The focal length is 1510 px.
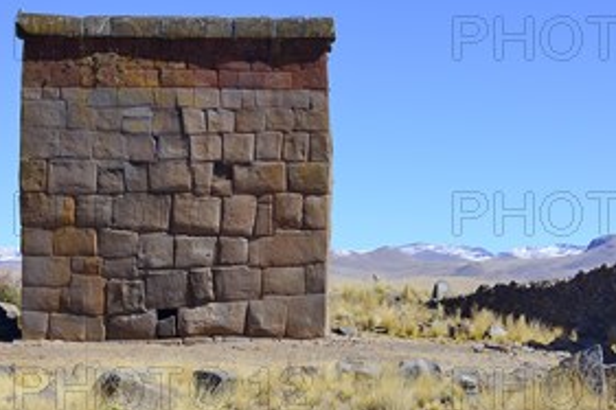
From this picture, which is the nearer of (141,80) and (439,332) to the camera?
(141,80)

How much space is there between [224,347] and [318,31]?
13.8ft

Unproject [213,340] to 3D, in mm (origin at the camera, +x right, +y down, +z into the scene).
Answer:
(-1196, 1726, 19045)

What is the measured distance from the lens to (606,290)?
973 inches

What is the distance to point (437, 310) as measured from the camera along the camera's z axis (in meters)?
26.4

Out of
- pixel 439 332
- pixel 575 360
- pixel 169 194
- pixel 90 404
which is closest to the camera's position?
pixel 90 404

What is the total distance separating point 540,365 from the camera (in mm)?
18843

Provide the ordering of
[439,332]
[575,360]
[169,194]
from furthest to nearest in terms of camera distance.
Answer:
[439,332] → [169,194] → [575,360]

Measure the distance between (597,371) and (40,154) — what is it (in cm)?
748

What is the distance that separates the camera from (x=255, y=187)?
19.3 m

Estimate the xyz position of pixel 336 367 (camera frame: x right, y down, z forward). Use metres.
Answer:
(0.32, 1.83, 16.93)

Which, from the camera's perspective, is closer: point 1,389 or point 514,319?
point 1,389

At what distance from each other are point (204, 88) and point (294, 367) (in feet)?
13.8

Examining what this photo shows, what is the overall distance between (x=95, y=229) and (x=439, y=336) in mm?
6332

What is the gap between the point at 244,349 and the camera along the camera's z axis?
18594mm

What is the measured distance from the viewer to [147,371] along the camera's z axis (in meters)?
16.0

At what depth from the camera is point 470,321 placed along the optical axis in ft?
81.1

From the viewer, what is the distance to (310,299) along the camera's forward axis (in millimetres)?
19478

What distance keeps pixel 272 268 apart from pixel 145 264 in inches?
64.7

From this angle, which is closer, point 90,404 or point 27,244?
point 90,404

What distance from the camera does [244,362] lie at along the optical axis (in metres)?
17.7

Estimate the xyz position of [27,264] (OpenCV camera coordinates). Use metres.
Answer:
(-3.55, 0.75, 18.92)

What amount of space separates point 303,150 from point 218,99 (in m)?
1.27
